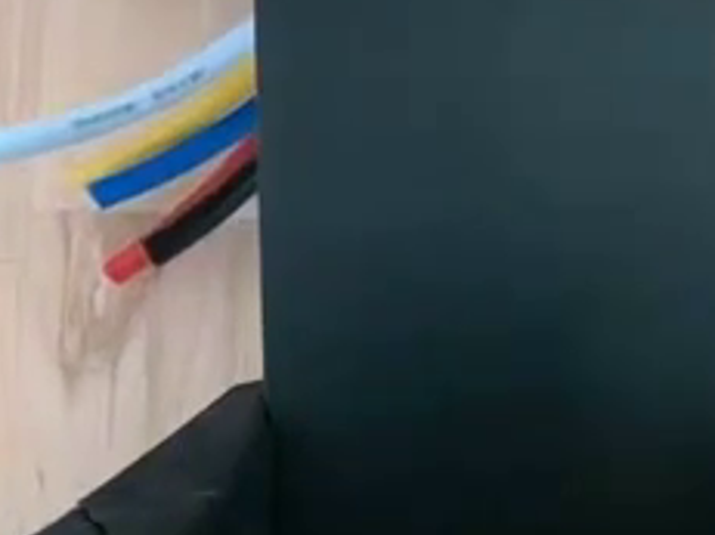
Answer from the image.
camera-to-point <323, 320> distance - 96 millimetres
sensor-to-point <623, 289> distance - 94 millimetres
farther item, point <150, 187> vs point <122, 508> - point <150, 187>
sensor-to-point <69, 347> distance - 180 millimetres
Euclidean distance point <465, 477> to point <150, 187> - 103 millimetres
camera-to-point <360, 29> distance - 99 millimetres
